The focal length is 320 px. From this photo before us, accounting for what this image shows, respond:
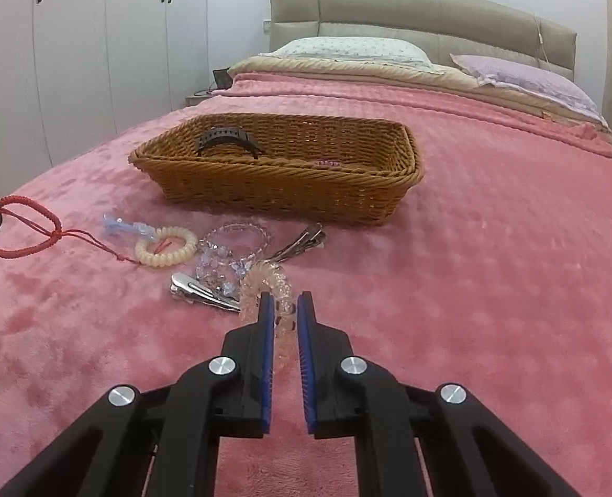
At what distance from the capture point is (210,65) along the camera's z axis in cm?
191.0

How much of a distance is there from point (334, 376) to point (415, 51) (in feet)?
4.624

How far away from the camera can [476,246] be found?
272mm

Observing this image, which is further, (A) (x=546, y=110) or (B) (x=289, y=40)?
(B) (x=289, y=40)

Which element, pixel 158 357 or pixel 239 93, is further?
pixel 239 93

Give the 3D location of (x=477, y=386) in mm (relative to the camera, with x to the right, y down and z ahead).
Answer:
(99, 80, 155)

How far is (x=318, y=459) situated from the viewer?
0.412 ft

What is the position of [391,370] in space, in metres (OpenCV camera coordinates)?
(0.048, 0.069, 0.168)

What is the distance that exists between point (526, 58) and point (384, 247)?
190.0cm

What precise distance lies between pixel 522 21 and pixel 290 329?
208.4 cm

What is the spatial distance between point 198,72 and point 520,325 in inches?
86.45

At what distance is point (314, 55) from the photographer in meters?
1.141

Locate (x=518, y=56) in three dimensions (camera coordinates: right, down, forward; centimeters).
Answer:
(123.3, -104.9, 128.8)

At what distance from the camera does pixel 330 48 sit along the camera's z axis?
1134mm

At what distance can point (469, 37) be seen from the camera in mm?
1323

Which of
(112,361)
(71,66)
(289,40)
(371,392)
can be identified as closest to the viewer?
(371,392)

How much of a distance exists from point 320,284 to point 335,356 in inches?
5.44

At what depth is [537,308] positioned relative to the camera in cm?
20.2

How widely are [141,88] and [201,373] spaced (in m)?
1.735

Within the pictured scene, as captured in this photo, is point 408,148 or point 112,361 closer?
point 112,361

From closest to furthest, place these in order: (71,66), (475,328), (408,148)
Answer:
1. (475,328)
2. (408,148)
3. (71,66)

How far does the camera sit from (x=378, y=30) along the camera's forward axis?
1.422 metres

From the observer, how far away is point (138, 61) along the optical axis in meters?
1.269
